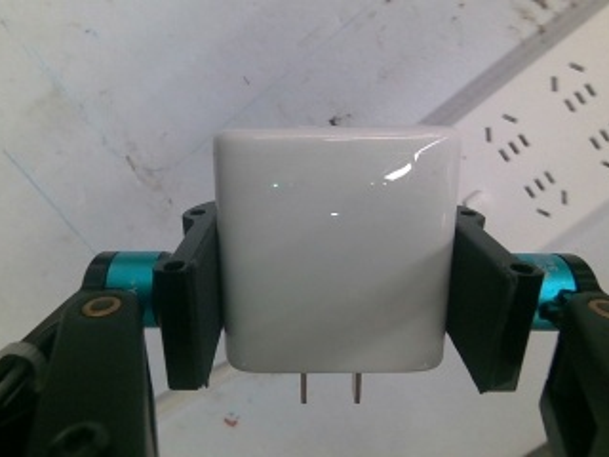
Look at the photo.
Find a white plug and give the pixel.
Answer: column 332, row 250
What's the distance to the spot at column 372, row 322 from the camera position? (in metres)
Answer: 0.094 metres.
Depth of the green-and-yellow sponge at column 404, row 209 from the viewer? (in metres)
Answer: Not visible.
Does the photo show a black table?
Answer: Nope.
